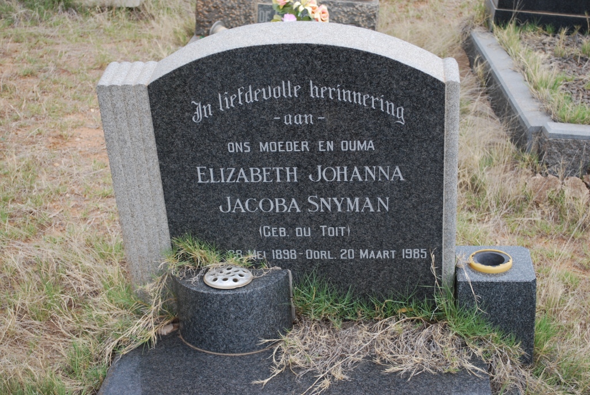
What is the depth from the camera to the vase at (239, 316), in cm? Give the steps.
Edges: (177, 311), (291, 311)
Physical size across the view: about 25.1 cm
Size in pixels = 291 - 177 = 114 px
Focal length: about 980 px
Depth = focal length * physical size / size in pixels = 980 * 25.1 / 114 = 215.8 cm
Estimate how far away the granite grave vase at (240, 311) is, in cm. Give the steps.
Edges: (177, 311), (291, 311)
Physical size across the view: about 25.1 cm
Size in pixels = 291 - 177 = 114 px
Depth = focal length * physical size / size in pixels = 980 * 25.1 / 114 = 215.8 cm
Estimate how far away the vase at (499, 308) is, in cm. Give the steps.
Edges: (524, 247), (524, 362)
Physical size across the view: about 26.1 cm
Size in pixels = 362 - 247 = 115 px
Depth = focal length * physical size / size in pixels = 980 * 26.1 / 115 = 222.4 cm
